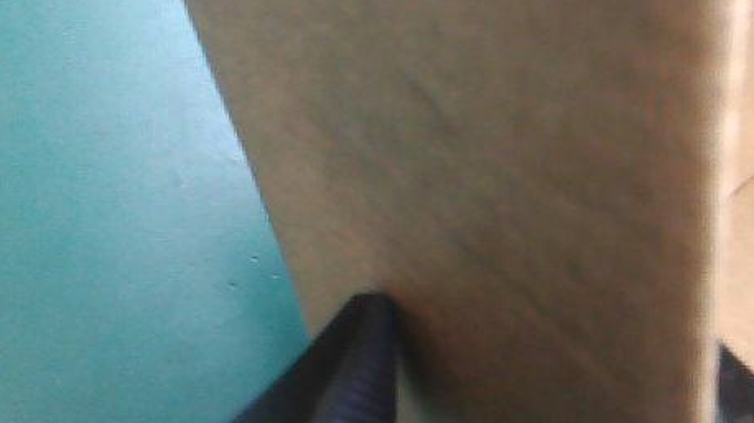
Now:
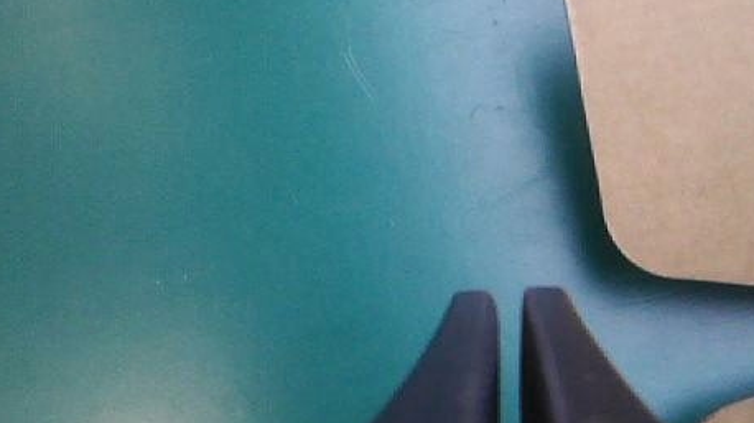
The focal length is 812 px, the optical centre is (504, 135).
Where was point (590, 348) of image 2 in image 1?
on the gripper
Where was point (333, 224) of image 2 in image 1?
out of view
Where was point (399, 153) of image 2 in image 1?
out of view
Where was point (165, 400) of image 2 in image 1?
out of view
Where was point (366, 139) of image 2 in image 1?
out of view
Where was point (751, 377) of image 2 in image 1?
out of view
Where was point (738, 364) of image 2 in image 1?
out of view
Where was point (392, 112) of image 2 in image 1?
out of view
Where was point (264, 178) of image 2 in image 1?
out of view
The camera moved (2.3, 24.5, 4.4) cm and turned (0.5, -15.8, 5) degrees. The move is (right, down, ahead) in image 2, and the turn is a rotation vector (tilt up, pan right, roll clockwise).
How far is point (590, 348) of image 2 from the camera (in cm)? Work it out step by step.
Same point in image 1: it moves with the camera, so can't triangulate
Depth by eye ~ 9.7 cm
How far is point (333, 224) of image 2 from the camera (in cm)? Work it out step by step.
Same point in image 1: out of view, so can't triangulate
Depth by eye ~ 24.5 cm
